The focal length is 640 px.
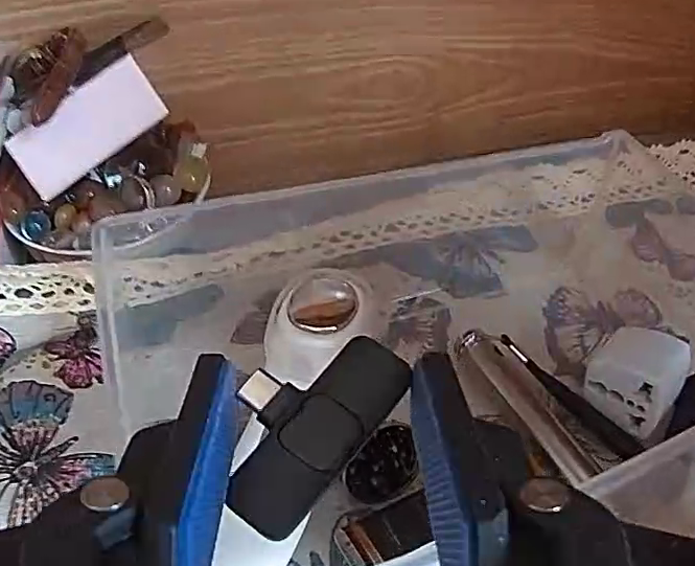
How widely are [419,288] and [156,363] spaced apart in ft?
0.427

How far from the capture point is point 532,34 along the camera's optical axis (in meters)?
0.387

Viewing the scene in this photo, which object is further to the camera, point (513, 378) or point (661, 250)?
point (661, 250)

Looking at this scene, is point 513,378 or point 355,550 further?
point 513,378

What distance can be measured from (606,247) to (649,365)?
12.4cm

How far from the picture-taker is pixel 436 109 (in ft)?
1.316

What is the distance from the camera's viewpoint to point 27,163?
0.837 feet

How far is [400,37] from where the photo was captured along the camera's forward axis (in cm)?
36.1

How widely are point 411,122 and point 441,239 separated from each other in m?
0.101

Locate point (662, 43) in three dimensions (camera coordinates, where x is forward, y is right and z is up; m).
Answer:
(0.425, 0.243, 0.177)

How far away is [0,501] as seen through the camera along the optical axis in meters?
0.205

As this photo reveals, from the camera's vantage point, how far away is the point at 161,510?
0.078m

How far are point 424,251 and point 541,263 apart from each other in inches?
2.52

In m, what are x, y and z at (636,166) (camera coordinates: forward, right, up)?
(0.289, 0.142, 0.054)

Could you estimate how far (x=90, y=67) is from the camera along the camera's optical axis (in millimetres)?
256

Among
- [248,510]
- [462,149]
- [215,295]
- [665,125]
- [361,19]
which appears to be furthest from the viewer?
[665,125]

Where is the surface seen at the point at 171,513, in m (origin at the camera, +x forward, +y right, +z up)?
(0.077, -0.022, -0.030)

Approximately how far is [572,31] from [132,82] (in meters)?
0.295

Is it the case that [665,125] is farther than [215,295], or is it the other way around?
[665,125]

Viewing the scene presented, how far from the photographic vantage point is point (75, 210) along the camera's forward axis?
0.274 metres

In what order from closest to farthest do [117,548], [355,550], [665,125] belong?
[117,548] < [355,550] < [665,125]

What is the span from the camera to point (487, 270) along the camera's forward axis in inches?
12.87

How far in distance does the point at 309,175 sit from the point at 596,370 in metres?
0.223
